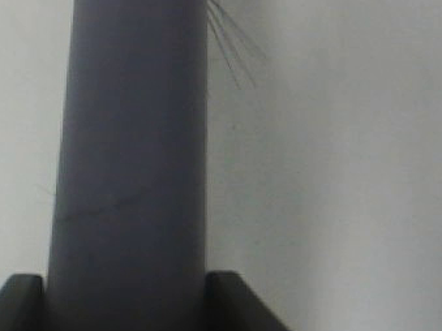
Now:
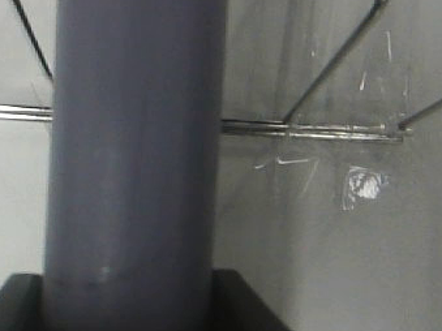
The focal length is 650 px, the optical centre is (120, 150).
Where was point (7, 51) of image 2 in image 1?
out of view
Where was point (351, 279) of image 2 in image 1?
[276, 23]
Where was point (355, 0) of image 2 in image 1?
out of view
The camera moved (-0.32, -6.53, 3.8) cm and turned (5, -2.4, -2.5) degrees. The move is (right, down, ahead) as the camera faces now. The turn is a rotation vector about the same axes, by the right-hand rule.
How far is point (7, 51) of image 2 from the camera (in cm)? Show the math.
Match in image 1: out of view, so can't triangulate
Depth ≈ 22.6 cm
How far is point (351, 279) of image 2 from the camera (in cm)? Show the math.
Match in image 1: (276, 23)
Lens distortion: small
With the camera's turn undone = (276, 23) rotated by (-5, 2.4, 2.5) degrees = (307, 87)
Disparity in y = 87 - 279 = -192 px
Pixels from centre = 87 - 150 = -63 px
Depth = (focal length × move down - pixels from centre × move ahead) / disparity = (650 × (-6.53) - (-63) × 3.8) / (-192) = (-4244.5 - (-239.4)) / (-192) = -4005.1 / (-192) = 20.9 cm
